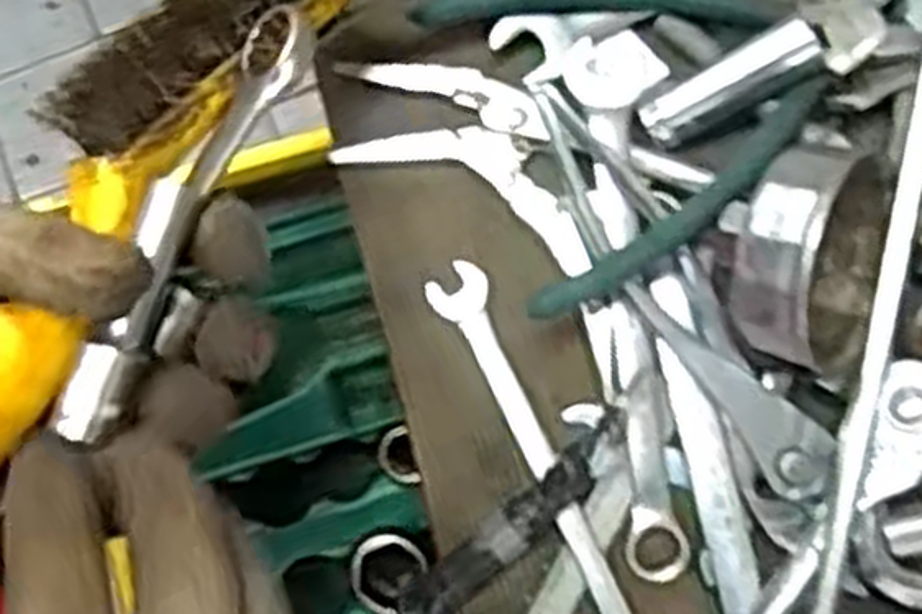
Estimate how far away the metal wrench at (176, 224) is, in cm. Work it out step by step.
Edges: (281, 10), (84, 447)
Physical size across the view ≈ 13.9 cm
Apparent size = √((281 - 84)² + (447 - 10)²) = 479 px
Focal length ≈ 1280 px
Distance = focal length × physical size / apparent size = 1280 × 13.9 / 479 = 37.1 cm
